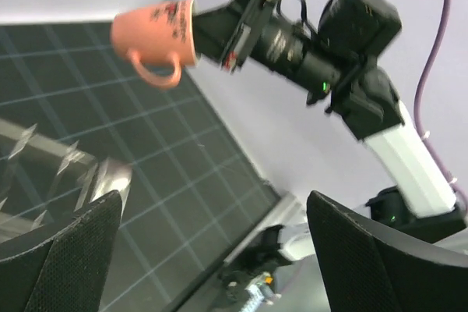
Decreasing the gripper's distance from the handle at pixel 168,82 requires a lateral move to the left.
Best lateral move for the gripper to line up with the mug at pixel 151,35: left.
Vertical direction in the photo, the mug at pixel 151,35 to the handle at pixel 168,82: down.
